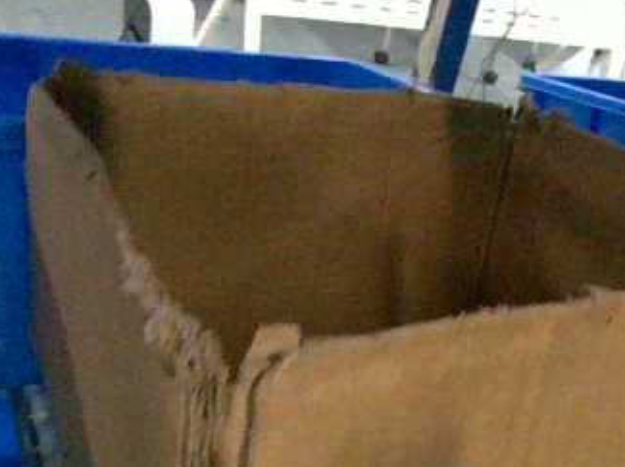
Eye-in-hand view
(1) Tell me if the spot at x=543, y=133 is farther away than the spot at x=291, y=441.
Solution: Yes.
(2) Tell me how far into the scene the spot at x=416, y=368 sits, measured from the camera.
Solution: ~17 cm.
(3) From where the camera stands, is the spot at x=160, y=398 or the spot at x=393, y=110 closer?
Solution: The spot at x=160, y=398.
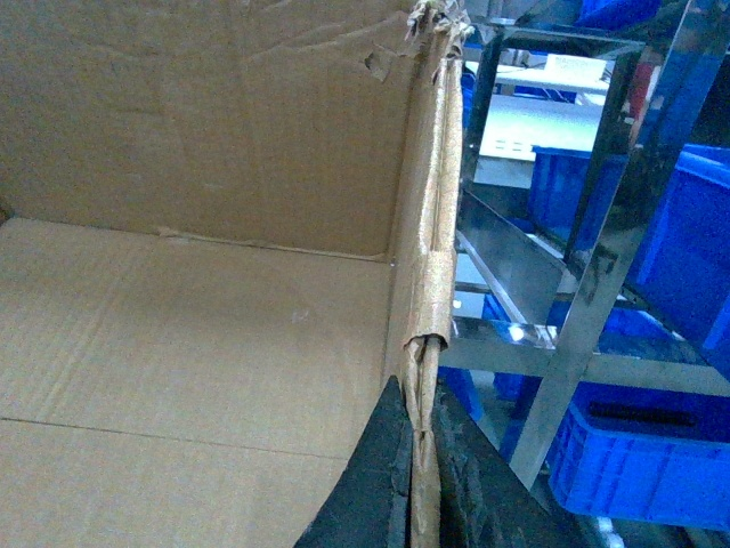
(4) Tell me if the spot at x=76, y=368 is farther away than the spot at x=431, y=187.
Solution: Yes.
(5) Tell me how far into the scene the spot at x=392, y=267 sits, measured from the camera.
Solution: ~32 cm.
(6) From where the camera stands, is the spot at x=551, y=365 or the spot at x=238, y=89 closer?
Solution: The spot at x=238, y=89.
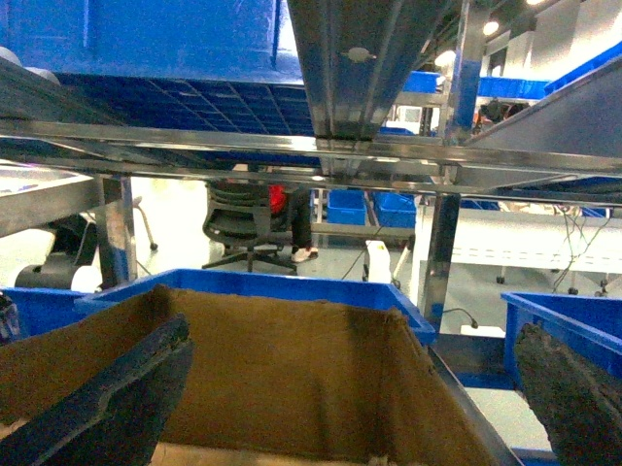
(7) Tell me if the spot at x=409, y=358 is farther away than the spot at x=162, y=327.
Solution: Yes.
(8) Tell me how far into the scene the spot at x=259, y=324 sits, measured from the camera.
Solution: ~46 cm.
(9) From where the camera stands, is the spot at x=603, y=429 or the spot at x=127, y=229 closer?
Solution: The spot at x=603, y=429.
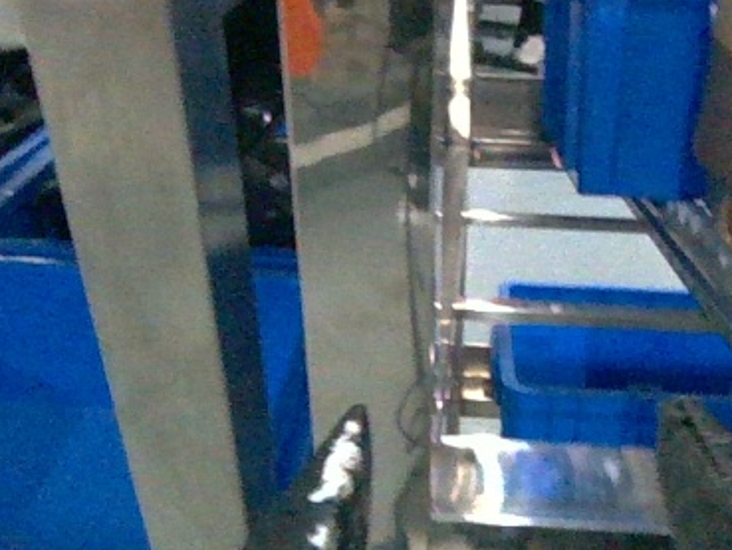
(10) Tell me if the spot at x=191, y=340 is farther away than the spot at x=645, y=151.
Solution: No.
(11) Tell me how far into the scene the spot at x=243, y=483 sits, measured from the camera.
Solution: ~28 cm.
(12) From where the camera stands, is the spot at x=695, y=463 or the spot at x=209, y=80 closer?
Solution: The spot at x=695, y=463.
